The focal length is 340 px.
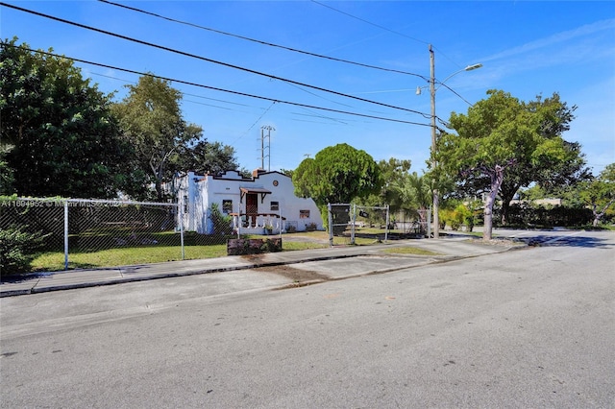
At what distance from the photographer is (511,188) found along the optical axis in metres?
35.4

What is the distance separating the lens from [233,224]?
71.6ft

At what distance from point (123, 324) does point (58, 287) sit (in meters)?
3.51

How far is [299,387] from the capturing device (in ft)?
10.3

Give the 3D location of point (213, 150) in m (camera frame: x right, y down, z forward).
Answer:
(-10.90, -6.32, 39.44)

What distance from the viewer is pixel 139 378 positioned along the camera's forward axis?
11.0 feet

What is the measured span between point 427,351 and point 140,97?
30334mm

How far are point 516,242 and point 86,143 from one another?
22.0 metres

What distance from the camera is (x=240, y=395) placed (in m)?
3.00

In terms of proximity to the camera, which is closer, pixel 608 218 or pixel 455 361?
pixel 455 361

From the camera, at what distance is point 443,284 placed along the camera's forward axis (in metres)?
7.77

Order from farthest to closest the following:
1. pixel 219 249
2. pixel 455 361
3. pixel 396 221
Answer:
pixel 396 221
pixel 219 249
pixel 455 361

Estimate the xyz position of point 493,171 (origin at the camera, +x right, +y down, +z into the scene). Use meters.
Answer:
(10.13, -1.81, 18.45)

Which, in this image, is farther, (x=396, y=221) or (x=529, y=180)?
(x=529, y=180)

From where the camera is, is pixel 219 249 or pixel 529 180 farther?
pixel 529 180

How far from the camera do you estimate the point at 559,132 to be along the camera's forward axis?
33.0m

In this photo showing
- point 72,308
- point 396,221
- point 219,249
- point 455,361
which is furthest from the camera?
point 396,221

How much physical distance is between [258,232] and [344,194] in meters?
7.01

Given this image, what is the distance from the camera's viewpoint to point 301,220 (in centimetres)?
2648

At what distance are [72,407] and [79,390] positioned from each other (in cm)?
32

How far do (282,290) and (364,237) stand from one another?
42.9 ft

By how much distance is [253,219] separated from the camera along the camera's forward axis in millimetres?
23625

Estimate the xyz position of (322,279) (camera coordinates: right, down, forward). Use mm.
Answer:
(375, 1897, 8523)
